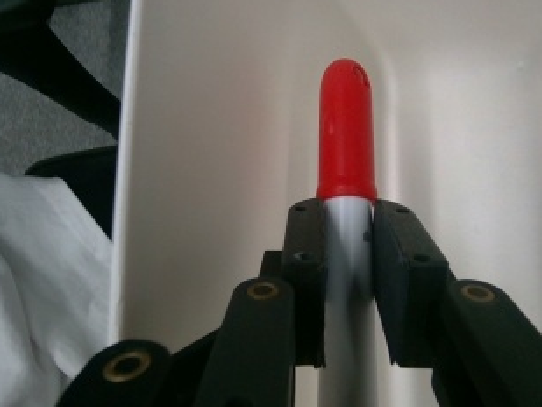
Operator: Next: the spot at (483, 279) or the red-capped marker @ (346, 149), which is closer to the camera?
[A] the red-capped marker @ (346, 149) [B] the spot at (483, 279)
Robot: A
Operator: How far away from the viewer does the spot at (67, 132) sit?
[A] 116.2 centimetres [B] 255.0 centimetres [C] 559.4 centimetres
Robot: A
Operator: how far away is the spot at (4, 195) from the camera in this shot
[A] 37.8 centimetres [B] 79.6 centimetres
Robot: A
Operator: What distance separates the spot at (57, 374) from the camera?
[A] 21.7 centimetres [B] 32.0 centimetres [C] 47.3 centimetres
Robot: B
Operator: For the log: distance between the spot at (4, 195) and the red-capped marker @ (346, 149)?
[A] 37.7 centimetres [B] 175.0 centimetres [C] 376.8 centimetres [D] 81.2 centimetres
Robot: A
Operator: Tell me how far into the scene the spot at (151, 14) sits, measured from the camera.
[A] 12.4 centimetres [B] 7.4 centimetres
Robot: B
